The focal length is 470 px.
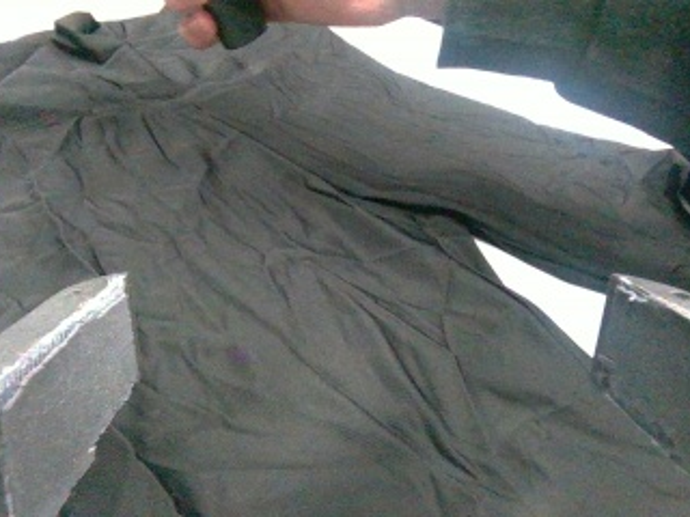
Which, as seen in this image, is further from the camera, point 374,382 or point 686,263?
point 686,263

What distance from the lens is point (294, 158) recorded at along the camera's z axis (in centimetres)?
26.8

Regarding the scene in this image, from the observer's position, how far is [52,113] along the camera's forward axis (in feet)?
0.834

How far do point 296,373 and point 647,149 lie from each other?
1.173 ft

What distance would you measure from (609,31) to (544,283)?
11.5 centimetres

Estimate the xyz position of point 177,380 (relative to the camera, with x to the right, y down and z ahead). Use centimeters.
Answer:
(-5.8, 4.2, 15.8)

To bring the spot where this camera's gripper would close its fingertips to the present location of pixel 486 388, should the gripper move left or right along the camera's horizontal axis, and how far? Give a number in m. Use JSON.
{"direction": "right", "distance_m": 0.050}

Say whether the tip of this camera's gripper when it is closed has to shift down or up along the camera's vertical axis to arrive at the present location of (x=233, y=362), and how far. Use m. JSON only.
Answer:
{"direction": "down", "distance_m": 0.030}

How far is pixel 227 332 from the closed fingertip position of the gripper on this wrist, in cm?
8.2

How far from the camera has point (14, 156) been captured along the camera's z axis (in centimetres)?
22.4

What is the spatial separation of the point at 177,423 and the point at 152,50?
291 mm

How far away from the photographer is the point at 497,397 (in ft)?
0.593

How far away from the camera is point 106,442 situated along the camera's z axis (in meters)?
0.138

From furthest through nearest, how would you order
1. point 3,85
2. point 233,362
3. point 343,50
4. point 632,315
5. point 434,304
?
point 343,50 > point 3,85 > point 434,304 > point 233,362 > point 632,315

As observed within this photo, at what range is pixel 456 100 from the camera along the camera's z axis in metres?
0.384

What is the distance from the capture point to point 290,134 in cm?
28.5

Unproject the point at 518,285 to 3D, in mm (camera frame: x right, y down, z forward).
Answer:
(85, 13, 233)

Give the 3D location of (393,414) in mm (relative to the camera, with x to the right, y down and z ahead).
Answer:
(17, 55, 167)

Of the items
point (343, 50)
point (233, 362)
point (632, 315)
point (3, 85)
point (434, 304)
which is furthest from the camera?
point (343, 50)

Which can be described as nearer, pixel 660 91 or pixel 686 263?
pixel 660 91

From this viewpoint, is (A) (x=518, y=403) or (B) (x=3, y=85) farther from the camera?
(B) (x=3, y=85)

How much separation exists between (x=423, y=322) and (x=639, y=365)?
12.3cm

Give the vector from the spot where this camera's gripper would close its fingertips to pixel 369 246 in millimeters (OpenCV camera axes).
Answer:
(7, -13, 114)

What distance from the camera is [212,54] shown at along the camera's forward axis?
13.53 inches

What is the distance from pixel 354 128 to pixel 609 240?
0.168 metres

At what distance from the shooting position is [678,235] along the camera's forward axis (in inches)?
11.65

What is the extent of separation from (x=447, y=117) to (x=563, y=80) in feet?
0.529
